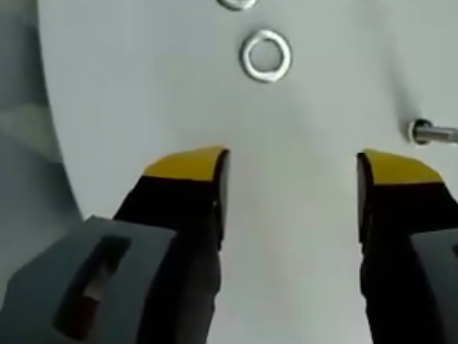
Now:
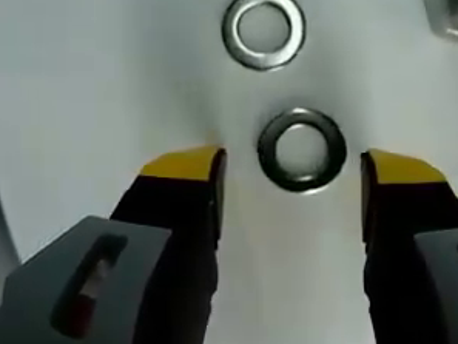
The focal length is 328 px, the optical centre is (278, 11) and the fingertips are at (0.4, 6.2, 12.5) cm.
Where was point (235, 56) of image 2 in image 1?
[222, 3]
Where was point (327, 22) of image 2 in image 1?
out of view
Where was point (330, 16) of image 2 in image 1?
out of view
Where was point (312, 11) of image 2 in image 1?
out of view
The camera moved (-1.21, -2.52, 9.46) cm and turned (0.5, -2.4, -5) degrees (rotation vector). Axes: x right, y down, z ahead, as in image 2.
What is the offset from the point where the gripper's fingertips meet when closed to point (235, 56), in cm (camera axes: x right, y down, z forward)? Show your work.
In image 1: (222, 3)
Lens distortion: small
With the camera's turn undone = (222, 3) rotated by (-0.5, 2.4, 5) degrees = (237, 2)
Parallax in y = 2 - 56 = -54 px
Pixels from centre = 2 - 11 = -9 px
Depth = (focal length · move down - pixels from centre · move ahead) / parallax = (328 · (-2.52) - (-9) · 9.46) / (-54) = (-826.56 - (-85.14)) / (-54) = -741.42 / (-54) = 13.7 cm
Right of the camera = (x - centre x) · depth / focal length = (235 - 278) · 13.7 / 328 = -1.8 cm
Down from the camera = (y - centre y) · depth / focal length = (56 - 11) · 13.7 / 328 = 1.9 cm
Offset = (right, down, depth) - fingertips = (-1.8, 1.9, 13.7) - (0.4, 6.2, 12.5) = (-2.2, -4.3, 1.2) cm
Between the fingers? no
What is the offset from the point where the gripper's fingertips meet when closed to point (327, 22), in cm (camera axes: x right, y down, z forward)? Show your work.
In image 1: out of view, so can't triangulate
Depth by eye ≈ 14.0 cm
Right of the camera = (x - centre x) · depth / focal length = (327 - 278) · 14.0 / 328 = 2.1 cm
Down from the camera = (y - centre y) · depth / focal length = (22 - 11) · 14.0 / 328 = 0.5 cm
Offset = (right, down, depth) - fingertips = (2.1, 0.5, 14.0) - (0.4, 6.2, 12.5) = (1.7, -5.7, 1.5) cm
Between the fingers? no
